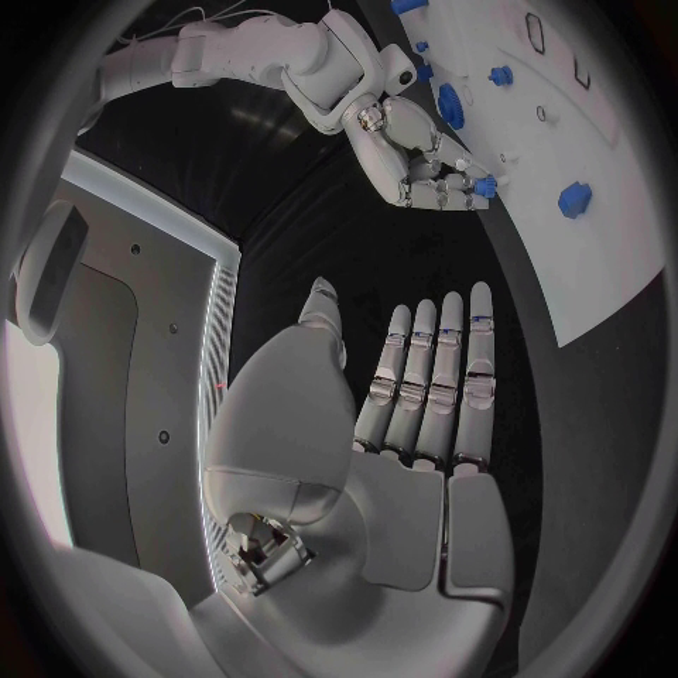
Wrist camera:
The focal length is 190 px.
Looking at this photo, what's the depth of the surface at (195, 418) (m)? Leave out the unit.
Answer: 1.205
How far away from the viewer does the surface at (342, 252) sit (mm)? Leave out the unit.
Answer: 834
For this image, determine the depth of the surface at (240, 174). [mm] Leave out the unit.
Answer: 1186
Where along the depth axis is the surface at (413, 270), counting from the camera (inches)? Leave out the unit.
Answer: 23.9
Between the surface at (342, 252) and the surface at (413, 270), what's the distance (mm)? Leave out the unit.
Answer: 353
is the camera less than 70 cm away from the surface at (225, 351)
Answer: No.
